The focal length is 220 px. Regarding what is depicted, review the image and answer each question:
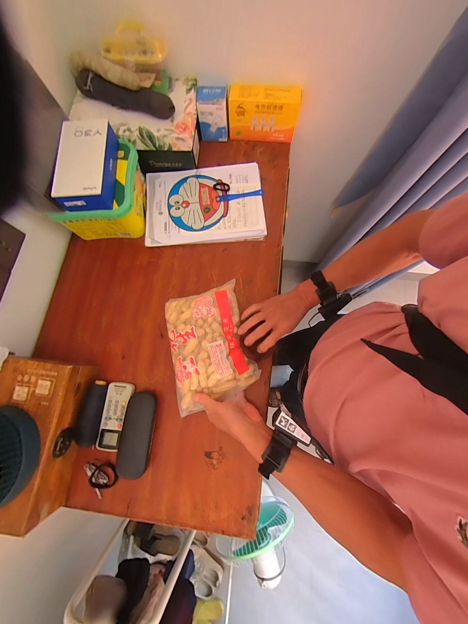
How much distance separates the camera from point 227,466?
0.452 m

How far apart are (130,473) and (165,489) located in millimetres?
79

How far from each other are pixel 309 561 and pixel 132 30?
207.7cm

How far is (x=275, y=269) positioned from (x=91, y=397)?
49.2 centimetres

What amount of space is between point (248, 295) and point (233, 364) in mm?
172

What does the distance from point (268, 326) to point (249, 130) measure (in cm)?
54.4

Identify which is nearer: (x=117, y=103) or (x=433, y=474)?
(x=433, y=474)

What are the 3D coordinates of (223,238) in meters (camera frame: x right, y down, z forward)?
(-0.026, -0.184, 0.559)

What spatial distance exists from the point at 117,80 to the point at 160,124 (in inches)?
4.17

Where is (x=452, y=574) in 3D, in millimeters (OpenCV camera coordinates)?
(178, 214, 183)

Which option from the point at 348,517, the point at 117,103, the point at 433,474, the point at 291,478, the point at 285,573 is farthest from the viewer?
the point at 285,573

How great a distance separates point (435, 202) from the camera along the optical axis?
0.621 m

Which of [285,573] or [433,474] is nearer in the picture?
[433,474]

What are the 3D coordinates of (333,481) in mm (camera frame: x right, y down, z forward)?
(151, 257, 341)

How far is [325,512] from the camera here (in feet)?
1.047

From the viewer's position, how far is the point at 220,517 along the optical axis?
0.432 m

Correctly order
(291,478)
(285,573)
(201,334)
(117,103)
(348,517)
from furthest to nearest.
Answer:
(285,573)
(117,103)
(201,334)
(291,478)
(348,517)

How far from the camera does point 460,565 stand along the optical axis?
179mm

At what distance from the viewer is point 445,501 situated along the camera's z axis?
0.607 feet

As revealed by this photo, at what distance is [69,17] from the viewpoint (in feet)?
1.782

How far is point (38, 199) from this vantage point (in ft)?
1.410

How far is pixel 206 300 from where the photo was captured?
18.59 inches

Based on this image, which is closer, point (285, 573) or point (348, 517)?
point (348, 517)
